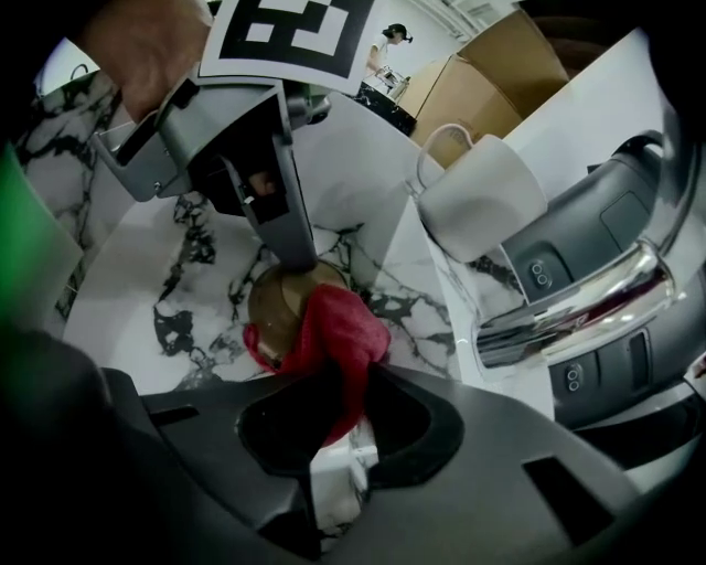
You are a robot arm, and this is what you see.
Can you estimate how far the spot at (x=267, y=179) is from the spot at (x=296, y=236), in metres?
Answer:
0.039 m
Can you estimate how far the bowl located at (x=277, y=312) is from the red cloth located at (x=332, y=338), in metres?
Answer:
0.050 m
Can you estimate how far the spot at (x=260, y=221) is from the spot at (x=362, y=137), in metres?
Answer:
0.146 m
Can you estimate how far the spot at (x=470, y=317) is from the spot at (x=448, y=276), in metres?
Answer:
0.037 m
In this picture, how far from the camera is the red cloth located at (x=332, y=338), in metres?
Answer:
0.111 m
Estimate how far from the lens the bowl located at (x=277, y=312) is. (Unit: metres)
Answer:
0.124 m
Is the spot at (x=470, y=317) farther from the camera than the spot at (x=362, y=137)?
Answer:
no
